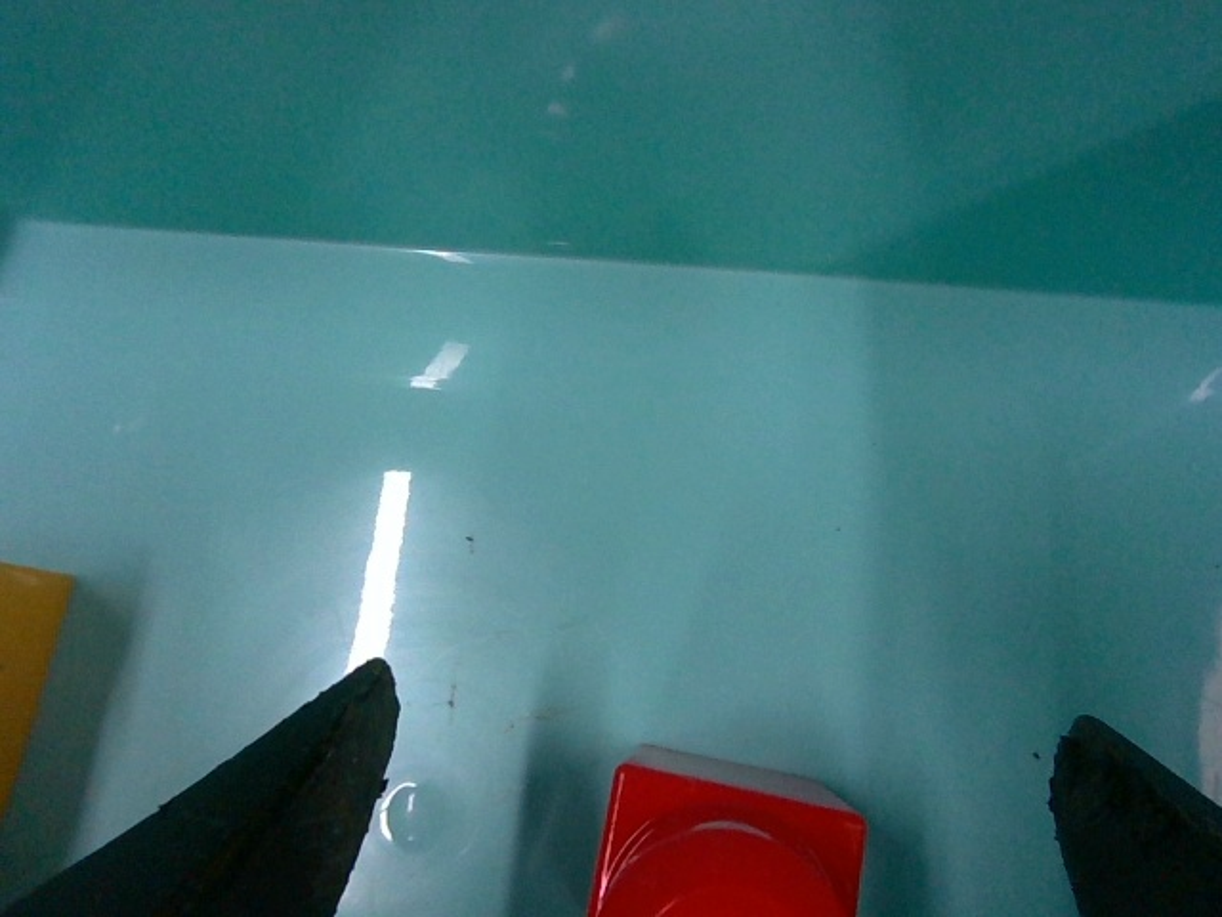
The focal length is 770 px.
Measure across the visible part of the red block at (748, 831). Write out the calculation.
True size ≈ 3.2 cm
Opposite edges: (604, 831), (865, 831)
Size in pixels = 865 − 604 = 261 px
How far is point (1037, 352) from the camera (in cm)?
13.1
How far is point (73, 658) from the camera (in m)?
0.135
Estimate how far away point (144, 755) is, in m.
0.132
